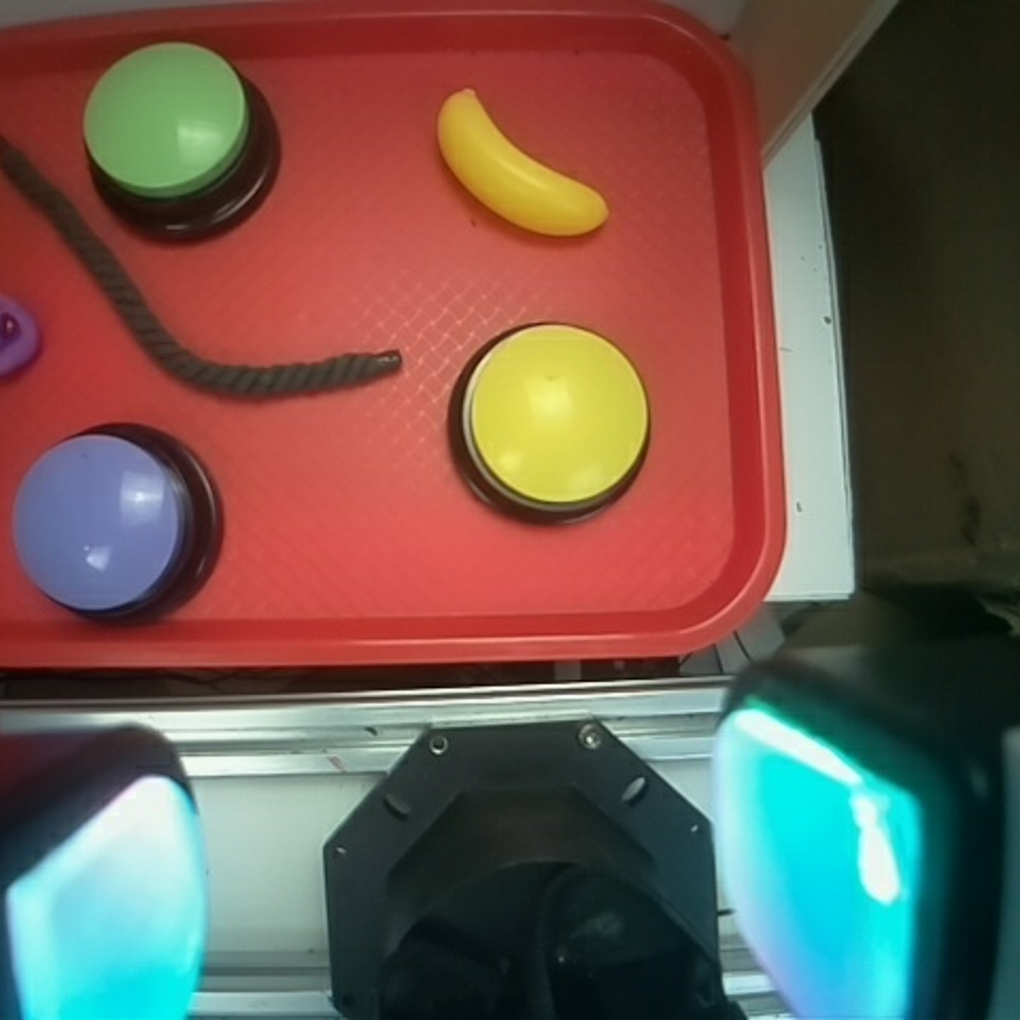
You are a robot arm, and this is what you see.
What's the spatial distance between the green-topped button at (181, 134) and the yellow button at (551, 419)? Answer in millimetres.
194 millimetres
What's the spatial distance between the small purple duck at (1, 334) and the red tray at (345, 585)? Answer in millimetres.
188 millimetres
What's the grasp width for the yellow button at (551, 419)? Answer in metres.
0.074 metres
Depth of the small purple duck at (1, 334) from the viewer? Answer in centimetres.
29.8 centimetres
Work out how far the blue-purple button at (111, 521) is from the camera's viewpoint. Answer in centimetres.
27.0 centimetres
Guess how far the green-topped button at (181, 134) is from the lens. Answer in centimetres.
28.1 centimetres
